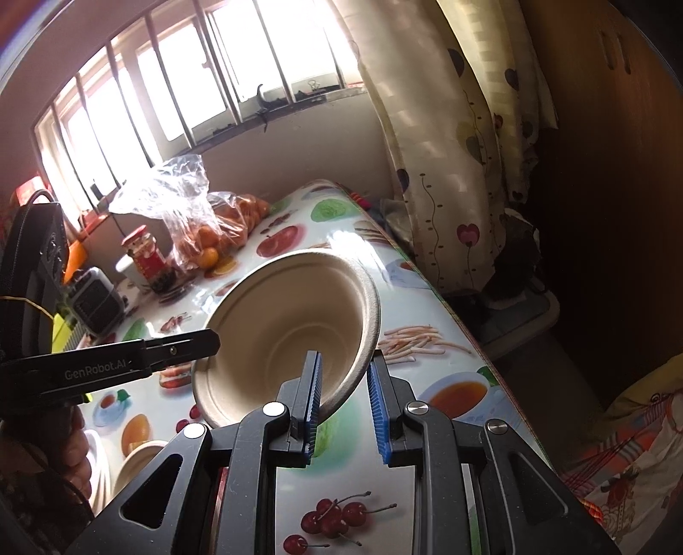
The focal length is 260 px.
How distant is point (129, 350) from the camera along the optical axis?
0.082m

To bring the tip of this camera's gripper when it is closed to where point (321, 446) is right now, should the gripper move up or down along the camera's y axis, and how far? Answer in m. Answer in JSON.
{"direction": "down", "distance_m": 0.081}

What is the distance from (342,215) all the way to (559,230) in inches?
25.38

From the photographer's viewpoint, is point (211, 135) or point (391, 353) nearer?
point (391, 353)

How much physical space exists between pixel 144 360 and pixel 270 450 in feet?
0.239

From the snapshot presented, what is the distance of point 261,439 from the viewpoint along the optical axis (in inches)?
2.51

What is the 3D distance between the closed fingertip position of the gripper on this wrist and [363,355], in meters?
0.022

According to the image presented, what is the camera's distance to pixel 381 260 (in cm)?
30.3

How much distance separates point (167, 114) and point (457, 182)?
30.31 inches

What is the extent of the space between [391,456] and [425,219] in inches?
16.80

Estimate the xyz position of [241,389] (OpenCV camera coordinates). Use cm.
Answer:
(-6.6, 6.7, 15.8)

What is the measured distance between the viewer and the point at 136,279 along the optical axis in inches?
17.65

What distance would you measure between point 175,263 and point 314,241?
1.031ft

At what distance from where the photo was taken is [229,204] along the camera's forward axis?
464mm

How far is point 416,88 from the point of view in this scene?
31.2cm

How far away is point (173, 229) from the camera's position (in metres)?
0.430

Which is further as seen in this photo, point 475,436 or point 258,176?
point 258,176

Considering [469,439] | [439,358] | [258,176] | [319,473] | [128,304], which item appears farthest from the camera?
[258,176]

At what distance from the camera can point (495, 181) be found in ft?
1.314

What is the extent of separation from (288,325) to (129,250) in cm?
42.1

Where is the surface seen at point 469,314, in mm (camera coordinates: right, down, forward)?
(308, 58, 577)

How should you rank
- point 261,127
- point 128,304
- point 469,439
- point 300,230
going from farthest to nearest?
point 261,127
point 128,304
point 300,230
point 469,439

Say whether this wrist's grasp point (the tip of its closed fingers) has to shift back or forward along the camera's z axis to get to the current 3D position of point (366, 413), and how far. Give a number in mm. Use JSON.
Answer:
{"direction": "forward", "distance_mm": 53}

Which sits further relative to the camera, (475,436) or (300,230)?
(300,230)

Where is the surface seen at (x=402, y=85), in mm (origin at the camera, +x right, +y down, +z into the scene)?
(99, -328, 318)

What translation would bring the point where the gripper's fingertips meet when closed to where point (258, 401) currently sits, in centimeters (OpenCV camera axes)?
(-5.6, 3.7, 2.6)

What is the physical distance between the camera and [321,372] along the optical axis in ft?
0.364
